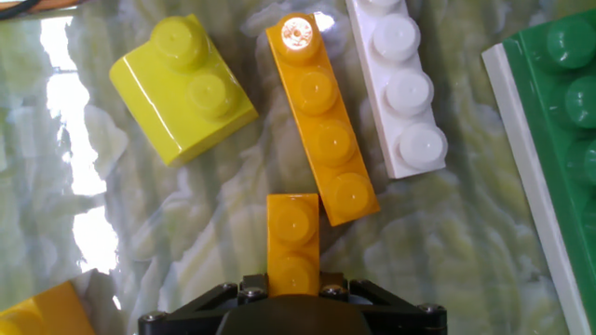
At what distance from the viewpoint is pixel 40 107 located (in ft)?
0.891

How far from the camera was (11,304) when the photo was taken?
10.55 inches

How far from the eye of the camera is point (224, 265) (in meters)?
0.270

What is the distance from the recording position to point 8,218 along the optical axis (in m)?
0.269

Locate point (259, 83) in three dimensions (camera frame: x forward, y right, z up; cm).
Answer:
(27.3, -2.7, 5.2)

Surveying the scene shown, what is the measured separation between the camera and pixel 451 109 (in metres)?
0.273

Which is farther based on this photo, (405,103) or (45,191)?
(45,191)

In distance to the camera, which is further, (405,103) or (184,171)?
(184,171)

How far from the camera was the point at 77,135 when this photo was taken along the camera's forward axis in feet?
0.890

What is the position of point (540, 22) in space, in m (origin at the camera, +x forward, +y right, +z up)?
(0.275, 0.155, 0.092)

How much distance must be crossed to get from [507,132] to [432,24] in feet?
0.278

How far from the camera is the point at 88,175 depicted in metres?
0.271

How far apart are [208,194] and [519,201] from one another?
20.0cm

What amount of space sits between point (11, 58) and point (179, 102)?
0.427ft

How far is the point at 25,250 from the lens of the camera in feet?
0.883

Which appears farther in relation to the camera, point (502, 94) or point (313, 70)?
point (502, 94)

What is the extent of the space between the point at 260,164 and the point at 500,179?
15.5cm

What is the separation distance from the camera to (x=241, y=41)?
27.4cm

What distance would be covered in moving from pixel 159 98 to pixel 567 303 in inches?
10.80

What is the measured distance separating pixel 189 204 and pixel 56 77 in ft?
0.388

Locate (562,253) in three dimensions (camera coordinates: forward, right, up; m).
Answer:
(0.253, 0.156, -0.054)
